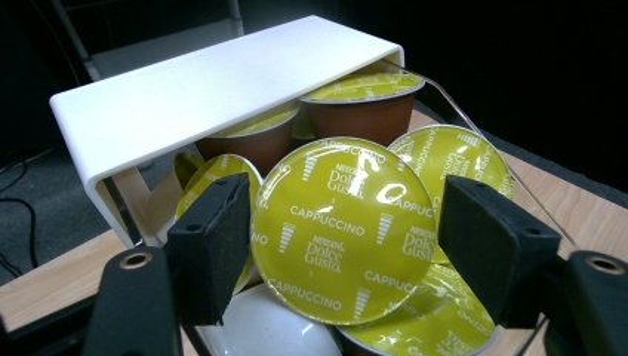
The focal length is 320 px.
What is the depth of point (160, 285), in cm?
5.8
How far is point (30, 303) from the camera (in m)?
0.325
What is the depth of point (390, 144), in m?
0.126
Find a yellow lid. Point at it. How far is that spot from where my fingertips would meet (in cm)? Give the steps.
Where the fingertips would meet: at (343, 196), depth ≈ 11.2 cm
Yellow lid: at (342, 224), depth ≈ 7.9 cm
Forward = object depth − fingertip depth = 7.9 − 11.2 = -3.3 cm
Right of the fingertips ≈ -0.3 cm
Down from the fingertips ≈ 0.5 cm
Total distance = √(forward² + right² + down²) = √((-3.3)² + (-0.3)² + 0.5²) = 3.4 cm
